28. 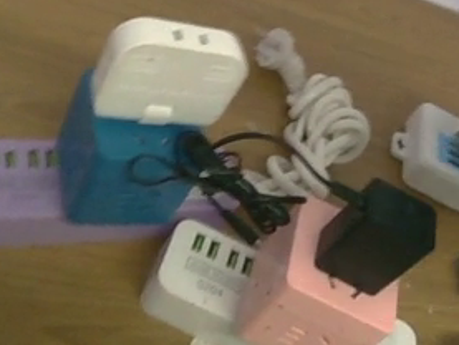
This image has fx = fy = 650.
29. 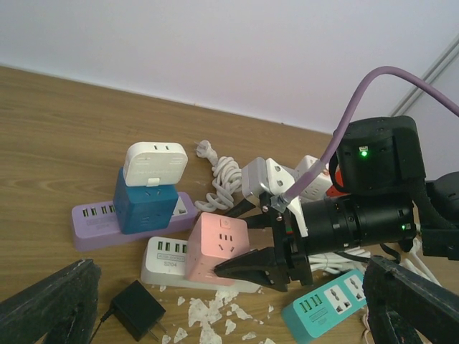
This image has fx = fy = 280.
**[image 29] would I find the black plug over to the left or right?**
left

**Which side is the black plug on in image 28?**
right

